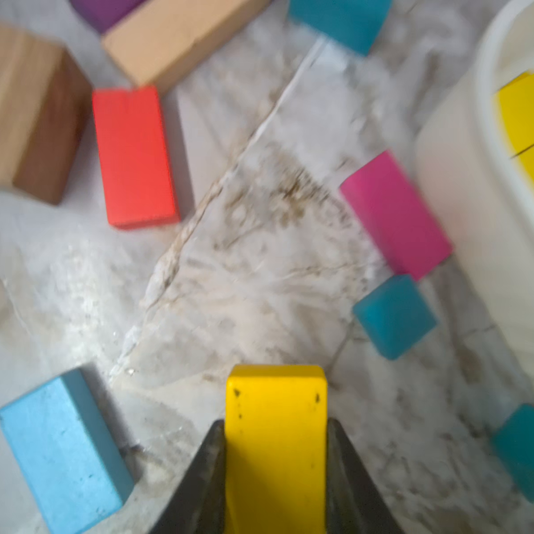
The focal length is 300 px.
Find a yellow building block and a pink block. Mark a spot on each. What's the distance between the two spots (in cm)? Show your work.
Yellow building block: pixel (275, 425), depth ≈ 8.2 cm
Pink block: pixel (402, 227), depth ≈ 15.0 cm
Offset across the image ≈ 8.7 cm
Depth offset = 15.0 - 8.2 = 6.8 cm
Distance = √(offset across the image² + depth offset²) = √(8.7² + 6.8²) = 11.0 cm
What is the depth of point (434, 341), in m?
0.16
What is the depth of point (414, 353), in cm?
16.1
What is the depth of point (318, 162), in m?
0.16
